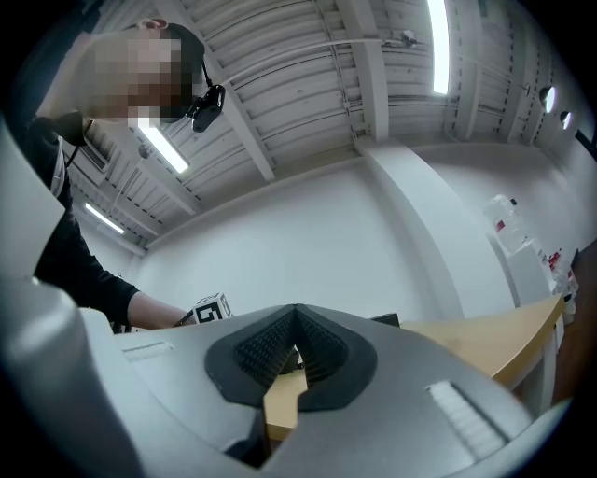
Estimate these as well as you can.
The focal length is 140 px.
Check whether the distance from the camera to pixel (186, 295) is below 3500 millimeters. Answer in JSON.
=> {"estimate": true}
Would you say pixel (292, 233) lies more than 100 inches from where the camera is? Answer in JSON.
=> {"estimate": false}
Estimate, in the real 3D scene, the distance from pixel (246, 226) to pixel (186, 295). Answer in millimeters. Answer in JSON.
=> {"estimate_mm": 1382}
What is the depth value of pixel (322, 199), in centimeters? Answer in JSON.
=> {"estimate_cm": 167.1}
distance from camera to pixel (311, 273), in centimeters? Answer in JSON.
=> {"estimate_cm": 128.4}
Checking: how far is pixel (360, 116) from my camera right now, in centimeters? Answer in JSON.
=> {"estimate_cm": 153.5}
